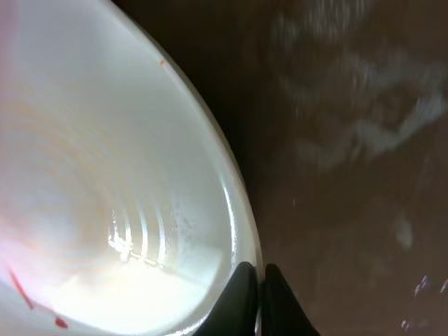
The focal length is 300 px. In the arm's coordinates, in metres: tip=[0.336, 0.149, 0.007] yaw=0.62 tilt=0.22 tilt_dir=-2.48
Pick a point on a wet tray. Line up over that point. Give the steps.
Wet tray: pixel (410, 187)
Where the gripper would land: (267, 245)
Gap right in the picture ≈ 0.042 m
Gap up in the picture ≈ 0.029 m
Picture right, in the arm's axes = (cos(yaw), sin(yaw)) = (cos(0.62), sin(0.62)) = (0.814, 0.581)
Picture up, in the arm's axes = (-sin(yaw), cos(yaw)) = (-0.581, 0.814)
Move = gap right × picture right + gap up × picture up = 0.042 × (0.814, 0.581) + 0.029 × (-0.581, 0.814) = (0.017, 0.048) m
Goal = tip + move = (0.336, 0.149) + (0.017, 0.048) = (0.353, 0.197) m
Length of the move = √(0.017² + 0.048²) = 0.051 m
Lined up already (within 0.02 m)? 0.051 ≥ 0.02, so no
